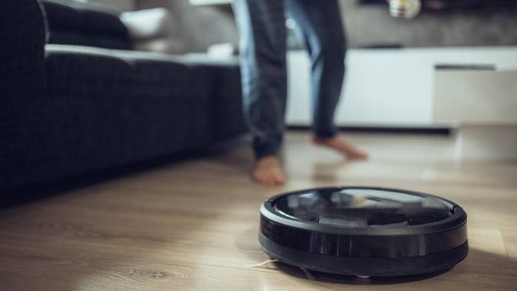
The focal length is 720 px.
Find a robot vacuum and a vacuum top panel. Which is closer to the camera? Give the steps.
Robot vacuum: pixel (365, 232), depth ≈ 106.9 cm
Vacuum top panel: pixel (361, 207), depth ≈ 118.3 cm
Comparison: 106.9 < 118.3
Answer: robot vacuum
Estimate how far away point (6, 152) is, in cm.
141.1
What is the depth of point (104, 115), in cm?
167.7
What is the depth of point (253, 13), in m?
1.744
